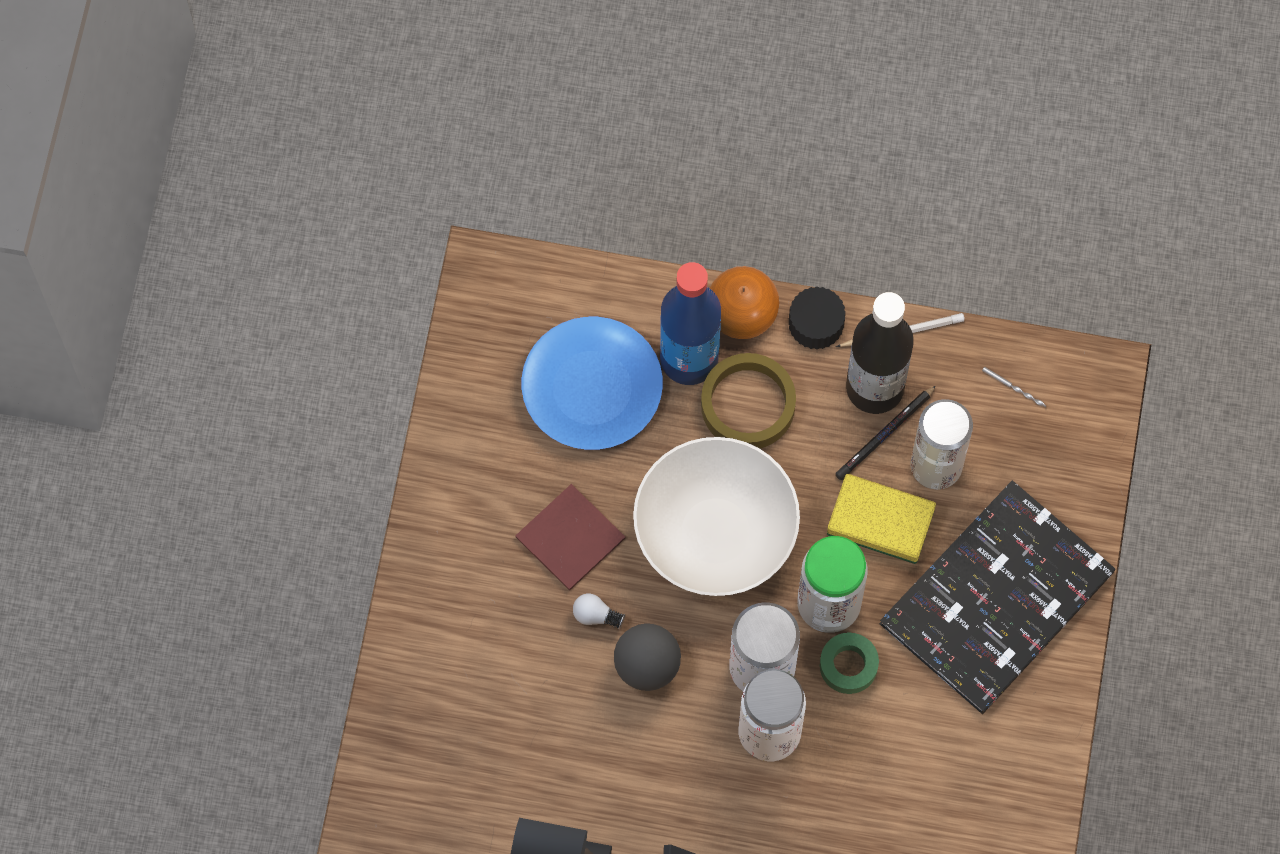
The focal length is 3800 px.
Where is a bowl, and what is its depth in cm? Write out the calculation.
Pixel: (716, 516)
Edge pixels: (649, 561), (784, 471)
Size in pixels = √((784 - 649)² + (561 - 471)²) = 162 px
Physical size ≈ 16.3 cm
Distance = focal length · physical size / size in pixels = 3800 · 16.3 / 162 = 382.3 cm
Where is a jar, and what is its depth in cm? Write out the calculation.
Pixel: (832, 584)
Edge pixels: (800, 579), (864, 589)
Size in pixels = √((864 - 800)² + (589 - 579)²) = 65 px
Physical size ≈ 6.2 cm
Distance = focal length · physical size / size in pixels = 3800 · 6.2 / 65 = 362.5 cm
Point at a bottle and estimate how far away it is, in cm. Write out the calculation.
Pixel: (690, 327)
Edge pixels: (661, 322), (720, 324)
Size in pixels = √((720 - 661)² + (324 - 322)²) = 59 px
Physical size ≈ 5.8 cm
Distance = focal length · physical size / size in pixels = 3800 · 5.8 / 59 = 373.6 cm
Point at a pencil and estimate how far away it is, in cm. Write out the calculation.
Pixel: (884, 433)
Edge pixels: (837, 477), (935, 386)
Size in pixels = √((935 - 837)² + (477 - 386)²) = 134 px
Physical size ≈ 14.1 cm
Distance = focal length · physical size / size in pixels = 3800 · 14.1 / 134 = 399.9 cm
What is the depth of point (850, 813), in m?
3.745
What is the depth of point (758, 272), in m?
3.867
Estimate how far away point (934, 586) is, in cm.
380.6
